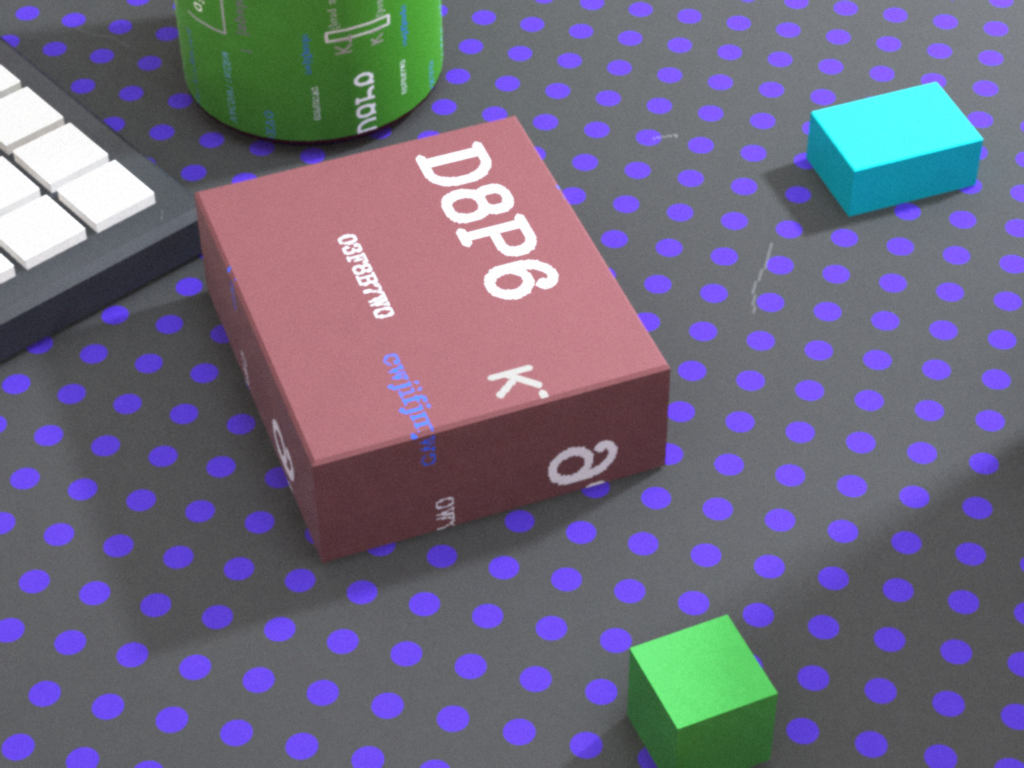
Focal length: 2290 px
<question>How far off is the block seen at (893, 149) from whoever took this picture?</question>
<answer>Estimated at 542 millimetres.</answer>
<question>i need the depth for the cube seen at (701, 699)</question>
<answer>420 millimetres or so.</answer>
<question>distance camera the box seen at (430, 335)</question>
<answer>That's 475 millimetres.</answer>
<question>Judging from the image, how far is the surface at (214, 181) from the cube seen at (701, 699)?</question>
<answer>It comes to 206 millimetres.</answer>
